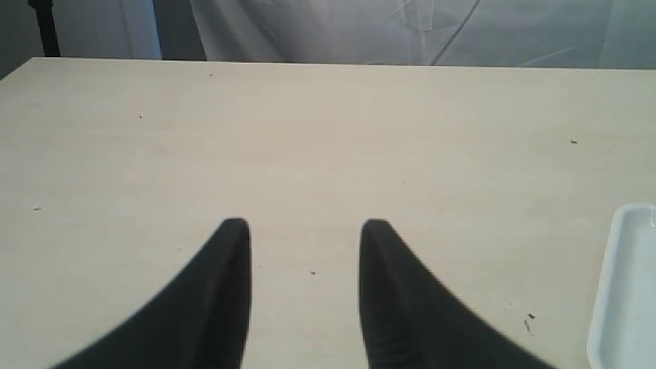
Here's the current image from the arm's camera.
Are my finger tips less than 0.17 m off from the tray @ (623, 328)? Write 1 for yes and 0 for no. 0
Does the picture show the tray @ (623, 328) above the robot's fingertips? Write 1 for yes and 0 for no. 0
